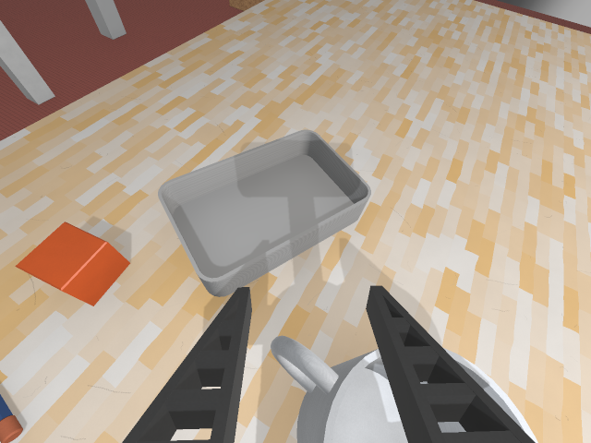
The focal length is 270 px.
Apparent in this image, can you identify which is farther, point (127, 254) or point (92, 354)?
point (127, 254)

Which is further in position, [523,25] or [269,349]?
[523,25]

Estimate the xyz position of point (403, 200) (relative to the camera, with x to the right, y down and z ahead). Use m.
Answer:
(0.121, -0.023, 0.301)

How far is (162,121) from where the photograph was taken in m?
0.337

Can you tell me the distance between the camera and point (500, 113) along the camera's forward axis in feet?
1.346

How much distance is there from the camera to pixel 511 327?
0.234 m

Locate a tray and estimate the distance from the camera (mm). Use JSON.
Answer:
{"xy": [261, 208], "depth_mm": 276}

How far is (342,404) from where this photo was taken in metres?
0.190

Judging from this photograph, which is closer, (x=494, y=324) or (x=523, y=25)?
(x=494, y=324)

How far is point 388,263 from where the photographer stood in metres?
0.257

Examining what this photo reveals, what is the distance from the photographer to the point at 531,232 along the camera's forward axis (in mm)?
292

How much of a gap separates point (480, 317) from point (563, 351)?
0.227ft

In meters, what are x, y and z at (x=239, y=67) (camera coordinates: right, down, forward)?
(-0.087, -0.239, 0.417)

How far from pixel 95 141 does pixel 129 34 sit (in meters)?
2.371

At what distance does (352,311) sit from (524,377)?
0.142 m

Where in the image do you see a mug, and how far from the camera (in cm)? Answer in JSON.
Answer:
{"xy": [363, 398], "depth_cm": 19.3}

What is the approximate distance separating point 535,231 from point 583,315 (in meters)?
0.089

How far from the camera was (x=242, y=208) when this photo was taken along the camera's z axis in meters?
0.274

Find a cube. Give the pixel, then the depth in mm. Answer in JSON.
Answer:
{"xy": [76, 263], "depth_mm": 191}

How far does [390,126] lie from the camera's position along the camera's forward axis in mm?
370
